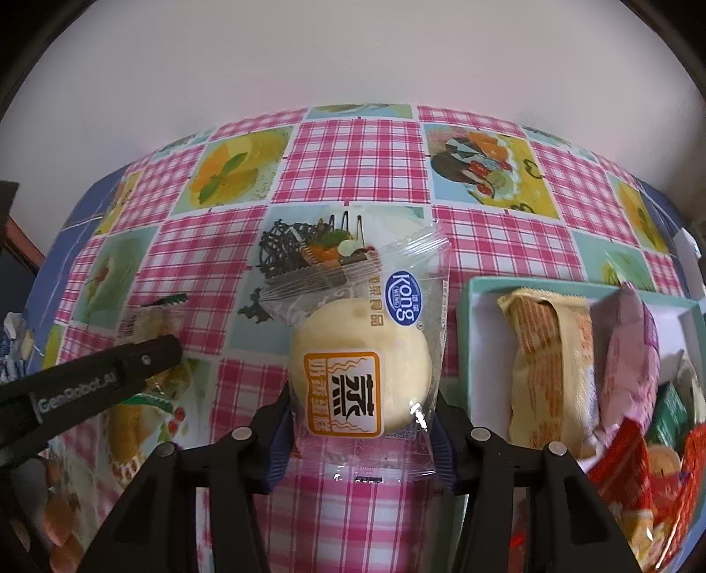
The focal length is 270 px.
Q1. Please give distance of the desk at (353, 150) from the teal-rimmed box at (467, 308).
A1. 17.8 cm

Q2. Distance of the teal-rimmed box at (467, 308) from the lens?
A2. 11.7 cm

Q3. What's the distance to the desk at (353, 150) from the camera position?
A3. 21.1 cm

